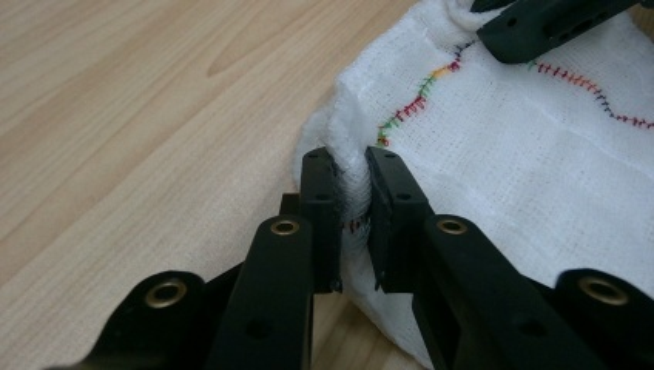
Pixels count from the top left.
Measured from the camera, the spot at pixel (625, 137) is 0.110 meters away.
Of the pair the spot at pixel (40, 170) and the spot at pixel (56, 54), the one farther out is the spot at pixel (56, 54).
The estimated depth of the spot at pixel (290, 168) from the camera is 0.119 meters.
